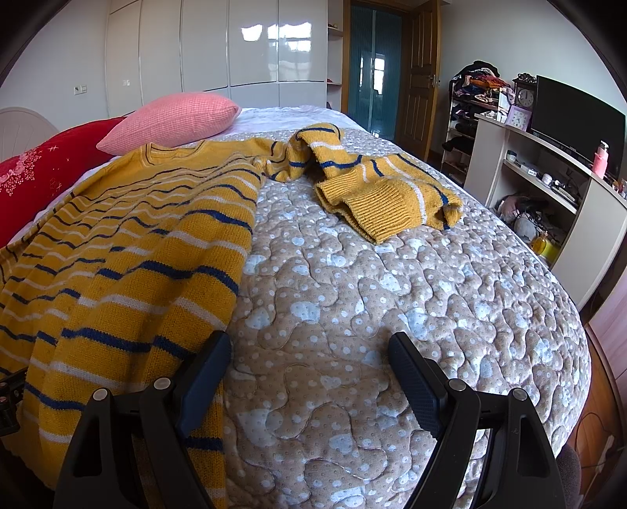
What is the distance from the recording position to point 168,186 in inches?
9.19

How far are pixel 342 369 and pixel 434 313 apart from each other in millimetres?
63

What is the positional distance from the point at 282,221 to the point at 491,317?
16.7cm

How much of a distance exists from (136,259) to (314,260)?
4.30 inches

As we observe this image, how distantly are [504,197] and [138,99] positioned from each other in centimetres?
303.2

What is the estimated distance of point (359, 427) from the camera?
0.082 metres

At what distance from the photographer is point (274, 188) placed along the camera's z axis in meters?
0.237

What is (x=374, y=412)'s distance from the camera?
8.6 centimetres

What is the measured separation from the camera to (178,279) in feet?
0.364

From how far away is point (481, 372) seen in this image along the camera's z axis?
0.313ft

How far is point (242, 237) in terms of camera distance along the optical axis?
0.469 ft

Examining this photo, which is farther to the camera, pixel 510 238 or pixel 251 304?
pixel 510 238

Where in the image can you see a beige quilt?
(392, 313)

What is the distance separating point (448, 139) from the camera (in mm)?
1675

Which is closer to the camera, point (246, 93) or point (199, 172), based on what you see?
point (199, 172)

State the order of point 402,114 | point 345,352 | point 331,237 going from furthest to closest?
1. point 402,114
2. point 331,237
3. point 345,352

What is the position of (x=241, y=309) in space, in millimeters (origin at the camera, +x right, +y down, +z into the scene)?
(-36, 21, 123)

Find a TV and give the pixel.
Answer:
(572, 117)

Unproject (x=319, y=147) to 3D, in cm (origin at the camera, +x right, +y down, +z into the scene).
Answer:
(0.9, -11.1, 19.8)
